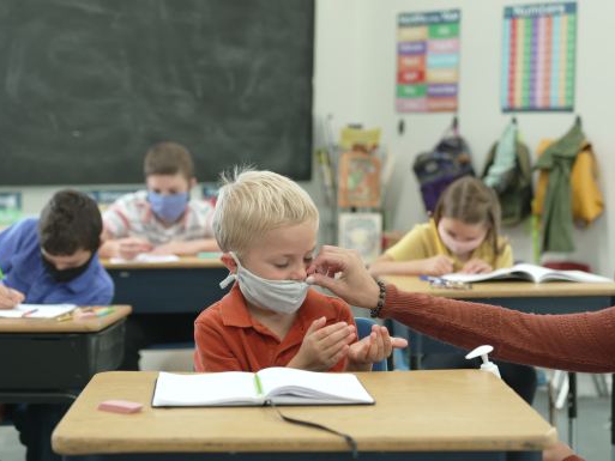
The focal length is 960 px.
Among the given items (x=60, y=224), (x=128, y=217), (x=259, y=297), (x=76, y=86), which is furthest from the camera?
(x=76, y=86)

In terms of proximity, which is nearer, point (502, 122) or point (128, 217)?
point (128, 217)

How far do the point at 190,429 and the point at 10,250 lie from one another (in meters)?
2.04

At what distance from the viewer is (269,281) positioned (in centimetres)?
202

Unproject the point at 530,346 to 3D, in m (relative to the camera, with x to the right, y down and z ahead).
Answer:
(0.49, 0.26, 2.11)

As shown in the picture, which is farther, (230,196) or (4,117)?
(4,117)

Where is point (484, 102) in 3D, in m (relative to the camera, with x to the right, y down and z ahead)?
(1.09, -0.79, 5.89)

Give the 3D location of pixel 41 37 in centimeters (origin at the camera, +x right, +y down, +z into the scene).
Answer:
(-144, -105, 519)

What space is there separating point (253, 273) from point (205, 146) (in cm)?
387

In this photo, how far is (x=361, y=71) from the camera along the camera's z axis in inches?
254

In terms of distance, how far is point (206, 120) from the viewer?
5.84m

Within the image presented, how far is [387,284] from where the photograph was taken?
2141 millimetres

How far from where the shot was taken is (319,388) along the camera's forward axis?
5.23 feet

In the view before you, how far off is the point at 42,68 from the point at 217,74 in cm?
111

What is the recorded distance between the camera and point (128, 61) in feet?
18.2

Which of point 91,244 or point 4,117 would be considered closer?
point 91,244

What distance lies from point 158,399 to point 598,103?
435 centimetres

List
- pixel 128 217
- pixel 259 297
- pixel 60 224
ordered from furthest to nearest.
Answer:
pixel 128 217 → pixel 60 224 → pixel 259 297

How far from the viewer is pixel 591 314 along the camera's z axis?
2.10m

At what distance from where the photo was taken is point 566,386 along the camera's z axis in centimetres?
480

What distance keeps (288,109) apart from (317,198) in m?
0.63

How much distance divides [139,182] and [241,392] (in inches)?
162

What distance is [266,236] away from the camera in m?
2.03
